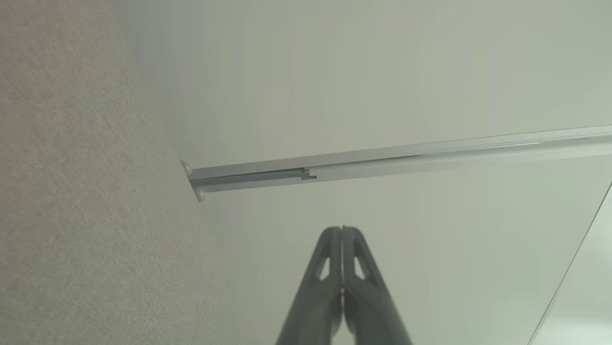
- Am I right that the point at column 474, row 313 is closer to the camera than the point at column 414, row 126, or not?
[a] No
[b] Yes
- [a]
- Give me the direct distance from the point at column 218, row 321 to the point at column 263, row 197.
[a] 353 mm
[b] 551 mm
[c] 860 mm
- [a]
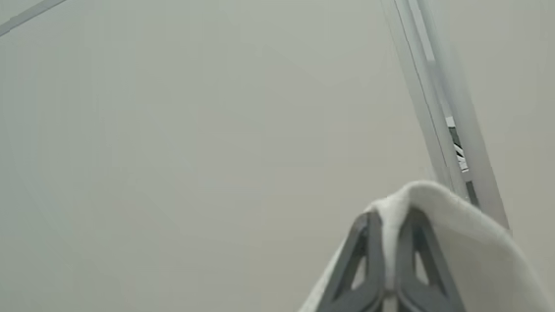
- Am I right that the point at column 83, row 121 is closer to the camera than the point at column 362, row 19, or not?
[a] Yes
[b] No
- [b]
- Give me the direct distance from the point at column 340, row 33 to the point at column 83, row 121.
[a] 420 mm
[b] 766 mm
- [a]
